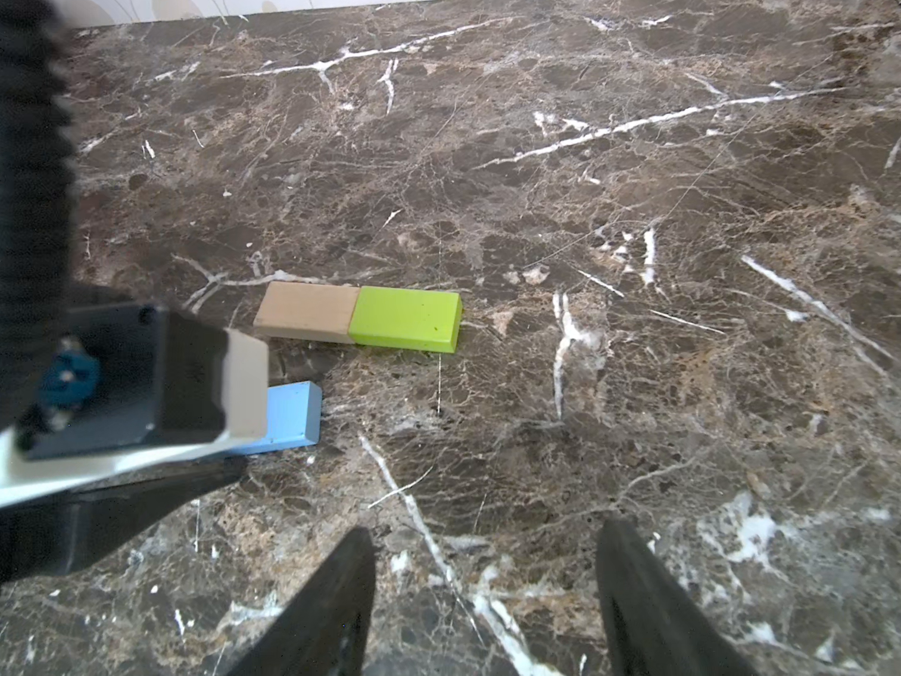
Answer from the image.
How far does the arm still need to advance before the fingertips are even with the bare wood block at (301, 310)?
Along the tool axis, the bare wood block at (301, 310) sits beyond the tool tip by 0.149 m.

Looking at the image, how far left or right of the fingertips is the bare wood block at (301, 310)?
Seen from the wrist camera, the bare wood block at (301, 310) is offset from the fingertips by 0.111 m to the left.

Tell me the sideways distance I'd have to cover to line up with the green block at (401, 317).
With respect to the gripper tips, the lateral displacement of the green block at (401, 317) is 0.051 m to the left.

If the end effector travels 0.1 m straight along where it's pointed, does it stop short of the green block at (401, 317)?
yes

